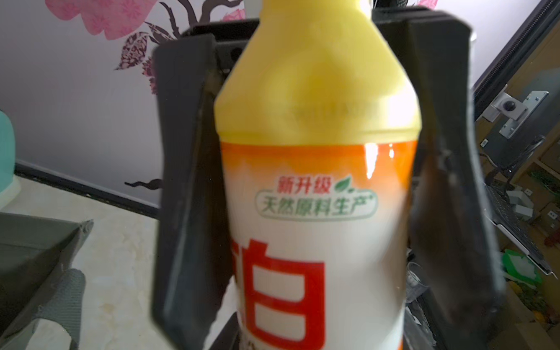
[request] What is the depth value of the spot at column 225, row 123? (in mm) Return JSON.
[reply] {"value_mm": 62}
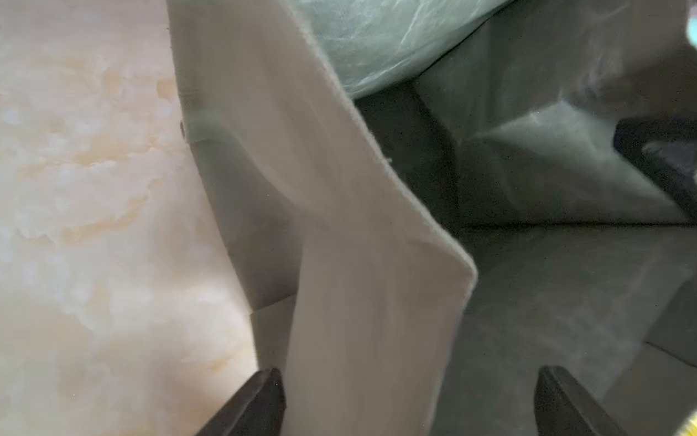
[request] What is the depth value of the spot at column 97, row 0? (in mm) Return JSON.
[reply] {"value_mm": 329}
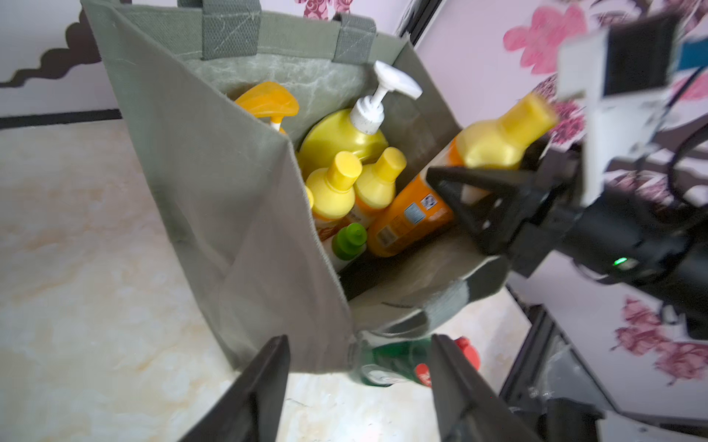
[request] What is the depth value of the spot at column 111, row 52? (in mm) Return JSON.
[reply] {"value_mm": 125}
